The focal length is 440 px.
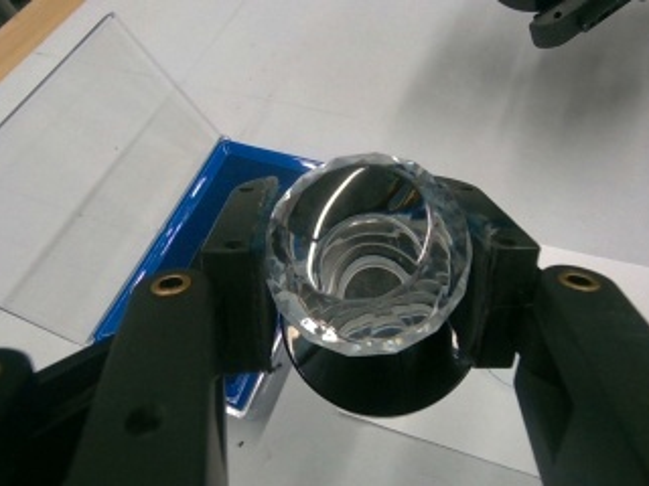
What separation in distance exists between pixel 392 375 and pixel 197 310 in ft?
0.159

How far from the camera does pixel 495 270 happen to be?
8.2 cm

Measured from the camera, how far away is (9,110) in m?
0.330

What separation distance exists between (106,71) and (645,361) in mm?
249

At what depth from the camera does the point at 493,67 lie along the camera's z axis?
28.4cm

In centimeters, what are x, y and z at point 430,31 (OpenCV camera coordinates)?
(7.6, -15.0, 31.0)

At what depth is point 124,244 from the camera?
0.832ft

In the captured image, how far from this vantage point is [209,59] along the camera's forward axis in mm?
327

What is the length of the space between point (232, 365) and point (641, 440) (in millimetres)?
68

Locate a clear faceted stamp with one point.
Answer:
(368, 252)

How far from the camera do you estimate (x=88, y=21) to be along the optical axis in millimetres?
376

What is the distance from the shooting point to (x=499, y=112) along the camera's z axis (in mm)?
264

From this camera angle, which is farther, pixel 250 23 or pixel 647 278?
pixel 250 23

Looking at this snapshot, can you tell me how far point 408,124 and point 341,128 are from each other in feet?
0.135

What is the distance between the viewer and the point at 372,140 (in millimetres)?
266

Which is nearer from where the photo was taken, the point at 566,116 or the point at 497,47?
the point at 566,116

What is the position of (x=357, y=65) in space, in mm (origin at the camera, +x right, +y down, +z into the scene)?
(23, -122, 302)
